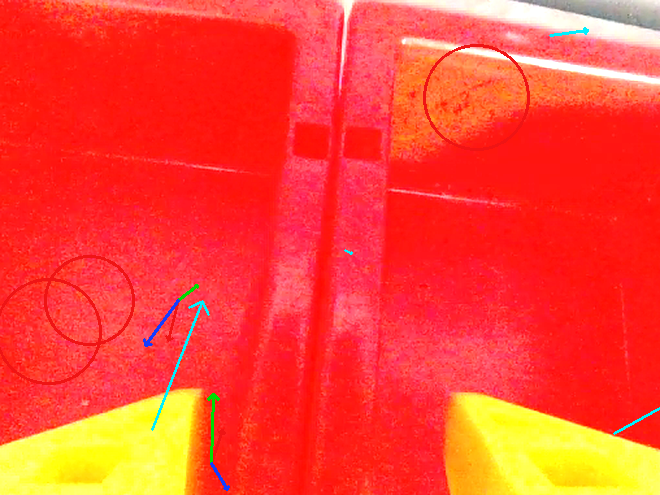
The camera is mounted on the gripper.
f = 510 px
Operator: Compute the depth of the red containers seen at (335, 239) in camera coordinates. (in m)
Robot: 0.091
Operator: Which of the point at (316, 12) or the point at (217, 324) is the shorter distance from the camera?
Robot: point at (316, 12)
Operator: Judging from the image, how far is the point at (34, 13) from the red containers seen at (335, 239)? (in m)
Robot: 0.082
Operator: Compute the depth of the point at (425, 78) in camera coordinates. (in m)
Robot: 0.116
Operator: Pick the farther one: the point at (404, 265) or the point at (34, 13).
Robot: point at (404, 265)
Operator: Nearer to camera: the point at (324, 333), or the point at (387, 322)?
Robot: point at (324, 333)
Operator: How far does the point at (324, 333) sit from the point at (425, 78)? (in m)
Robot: 0.065
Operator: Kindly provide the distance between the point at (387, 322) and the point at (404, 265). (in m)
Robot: 0.020
